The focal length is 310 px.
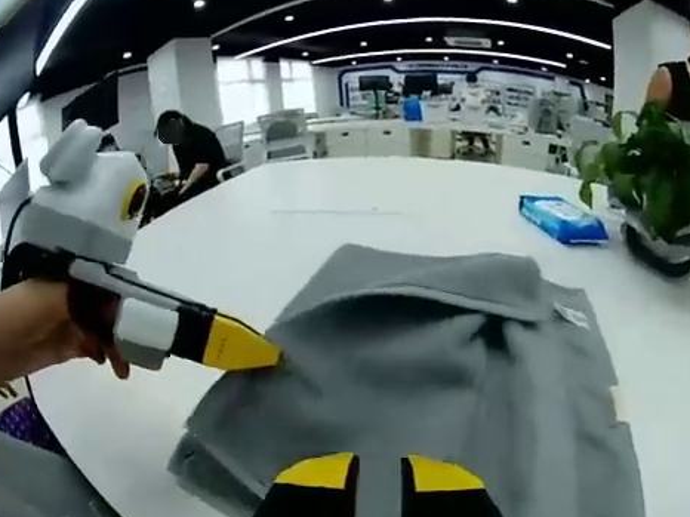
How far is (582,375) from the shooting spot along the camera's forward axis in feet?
0.662

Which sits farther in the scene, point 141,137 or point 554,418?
point 141,137

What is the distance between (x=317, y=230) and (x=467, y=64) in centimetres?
661.2

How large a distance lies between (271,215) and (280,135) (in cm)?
222.0

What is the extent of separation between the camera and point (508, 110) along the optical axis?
15.625 ft

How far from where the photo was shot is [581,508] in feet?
0.345

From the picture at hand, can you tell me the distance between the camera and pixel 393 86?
491.8cm

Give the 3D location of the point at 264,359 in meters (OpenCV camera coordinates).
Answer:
(-0.046, 0.055, 0.165)

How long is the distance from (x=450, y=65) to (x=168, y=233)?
6590 millimetres

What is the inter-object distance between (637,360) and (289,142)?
2772 millimetres

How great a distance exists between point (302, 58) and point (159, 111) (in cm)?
380.3

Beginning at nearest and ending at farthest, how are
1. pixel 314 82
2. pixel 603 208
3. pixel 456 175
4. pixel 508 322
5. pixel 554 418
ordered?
pixel 554 418 → pixel 508 322 → pixel 603 208 → pixel 456 175 → pixel 314 82

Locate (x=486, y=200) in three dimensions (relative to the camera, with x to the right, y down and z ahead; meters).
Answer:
(0.299, -0.133, 0.618)

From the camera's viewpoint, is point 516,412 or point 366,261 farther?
point 366,261

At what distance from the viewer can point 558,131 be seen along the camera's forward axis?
8.044 feet

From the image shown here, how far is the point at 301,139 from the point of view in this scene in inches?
102.42

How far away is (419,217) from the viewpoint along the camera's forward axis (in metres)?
0.551

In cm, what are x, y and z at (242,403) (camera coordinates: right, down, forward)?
(-6.6, 8.8, 17.3)

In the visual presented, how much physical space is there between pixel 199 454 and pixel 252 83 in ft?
19.240

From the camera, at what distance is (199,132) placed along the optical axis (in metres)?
1.815

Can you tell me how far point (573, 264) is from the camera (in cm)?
36.8

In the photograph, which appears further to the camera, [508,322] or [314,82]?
[314,82]

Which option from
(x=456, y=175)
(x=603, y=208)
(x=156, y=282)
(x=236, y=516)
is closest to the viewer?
(x=236, y=516)
